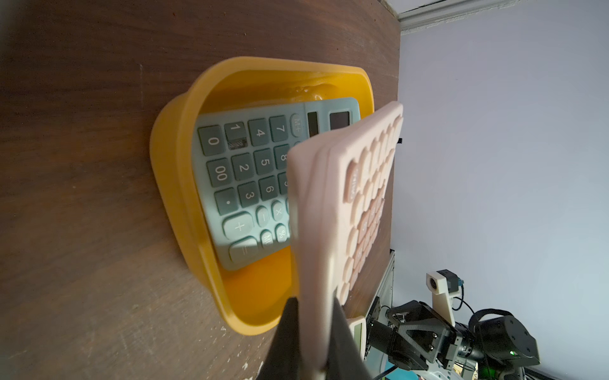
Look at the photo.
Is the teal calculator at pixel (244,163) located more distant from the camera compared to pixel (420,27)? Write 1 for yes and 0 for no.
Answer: 0
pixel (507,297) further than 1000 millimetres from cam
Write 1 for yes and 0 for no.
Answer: 0
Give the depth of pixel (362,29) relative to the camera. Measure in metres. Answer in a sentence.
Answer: Pixel (362,29) sits 0.369 metres from the camera.
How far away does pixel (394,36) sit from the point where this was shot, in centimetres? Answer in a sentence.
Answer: The distance between the lens and pixel (394,36) is 52.4 centimetres.
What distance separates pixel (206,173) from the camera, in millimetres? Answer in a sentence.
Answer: From where the picture was taken, pixel (206,173) is about 146 millimetres away.
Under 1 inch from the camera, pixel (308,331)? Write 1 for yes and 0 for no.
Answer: 0
